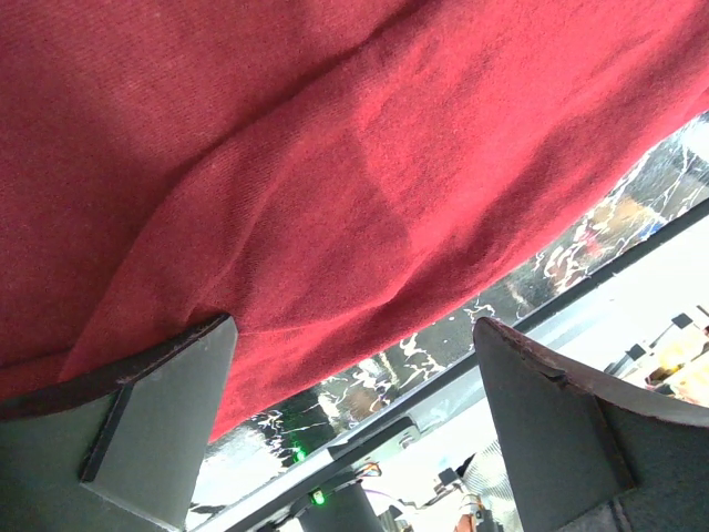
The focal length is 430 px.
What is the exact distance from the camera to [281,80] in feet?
0.319

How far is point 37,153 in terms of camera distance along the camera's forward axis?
0.273 ft

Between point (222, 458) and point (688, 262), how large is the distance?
1.722ft

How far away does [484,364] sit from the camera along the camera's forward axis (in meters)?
0.138

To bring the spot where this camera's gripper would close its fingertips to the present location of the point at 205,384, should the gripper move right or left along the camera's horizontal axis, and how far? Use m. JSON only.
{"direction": "left", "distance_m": 0.042}

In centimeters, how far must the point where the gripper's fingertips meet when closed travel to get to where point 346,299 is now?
1.4

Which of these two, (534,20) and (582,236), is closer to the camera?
(534,20)

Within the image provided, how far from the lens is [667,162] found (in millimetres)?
249

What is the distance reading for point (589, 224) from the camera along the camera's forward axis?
260 mm

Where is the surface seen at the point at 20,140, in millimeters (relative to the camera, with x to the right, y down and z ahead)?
(-63, -24, 80)

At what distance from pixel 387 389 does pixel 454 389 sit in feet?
0.340

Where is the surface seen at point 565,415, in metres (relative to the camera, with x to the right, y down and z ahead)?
(0.041, 0.029, 0.085)

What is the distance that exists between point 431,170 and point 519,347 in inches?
2.51

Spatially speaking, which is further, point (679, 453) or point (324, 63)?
point (324, 63)

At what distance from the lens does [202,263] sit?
4.72 inches

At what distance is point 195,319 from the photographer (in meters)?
0.134

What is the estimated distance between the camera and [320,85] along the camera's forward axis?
0.101 m

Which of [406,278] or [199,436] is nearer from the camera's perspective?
[199,436]

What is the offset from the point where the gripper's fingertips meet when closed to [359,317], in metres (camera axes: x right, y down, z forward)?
(0.003, 0.001, 0.039)

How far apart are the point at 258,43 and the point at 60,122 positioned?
0.136 ft

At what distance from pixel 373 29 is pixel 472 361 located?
30.0 cm

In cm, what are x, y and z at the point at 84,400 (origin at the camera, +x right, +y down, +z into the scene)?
(-4.7, 2.2, 7.4)

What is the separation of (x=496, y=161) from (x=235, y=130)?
9.9 cm

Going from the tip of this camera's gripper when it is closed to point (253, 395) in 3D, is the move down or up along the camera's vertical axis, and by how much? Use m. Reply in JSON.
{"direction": "down", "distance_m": 0.036}

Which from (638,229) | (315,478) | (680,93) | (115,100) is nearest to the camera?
(115,100)

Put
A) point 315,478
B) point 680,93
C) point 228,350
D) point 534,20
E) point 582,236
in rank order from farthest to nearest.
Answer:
1. point 315,478
2. point 582,236
3. point 680,93
4. point 228,350
5. point 534,20

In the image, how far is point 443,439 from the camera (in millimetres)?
521
